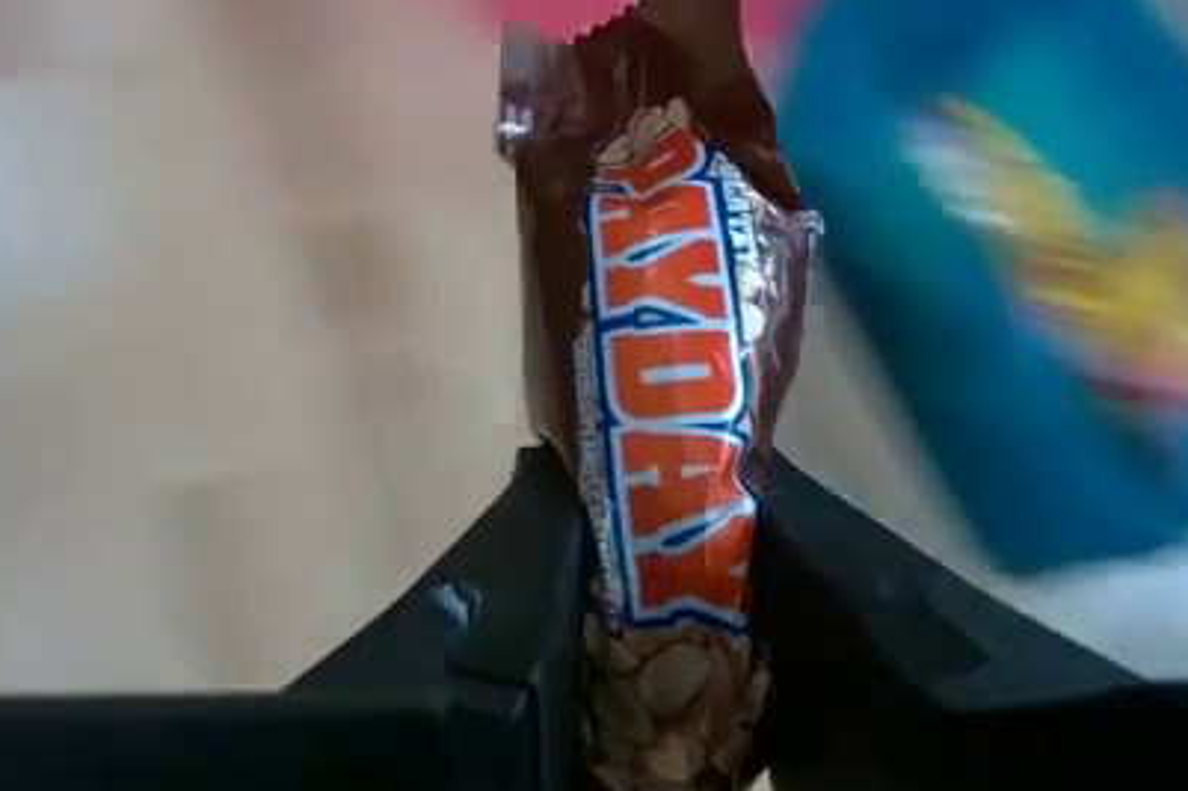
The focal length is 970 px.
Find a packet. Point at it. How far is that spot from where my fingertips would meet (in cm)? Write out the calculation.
Where the fingertips would meet: at (675, 500), depth ~ 10.9 cm
Packet: at (668, 235), depth ~ 9.6 cm
Forward = object depth - fingertip depth = 9.6 - 10.9 = -1.3 cm
Right of the fingertips ~ -0.2 cm
Down from the fingertips ~ -2.8 cm
Distance = sqrt(forward**2 + right**2 + down**2) = sqrt((-1.3)**2 + (-0.2)**2 + (-2.8)**2) = 3.1 cm
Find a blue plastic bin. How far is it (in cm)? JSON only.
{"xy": [1023, 31], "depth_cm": 34.3}
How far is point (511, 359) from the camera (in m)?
0.264
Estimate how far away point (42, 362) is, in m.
0.228
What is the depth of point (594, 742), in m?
0.086
